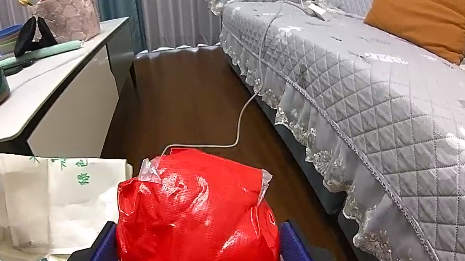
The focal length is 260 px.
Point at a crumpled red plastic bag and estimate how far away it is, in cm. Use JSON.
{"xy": [196, 230], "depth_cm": 9.9}
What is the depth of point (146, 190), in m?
0.11
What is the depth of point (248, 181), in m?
0.12
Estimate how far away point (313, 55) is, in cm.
51.3
